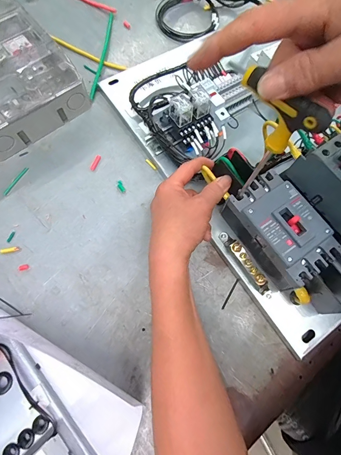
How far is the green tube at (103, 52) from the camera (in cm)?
51.9
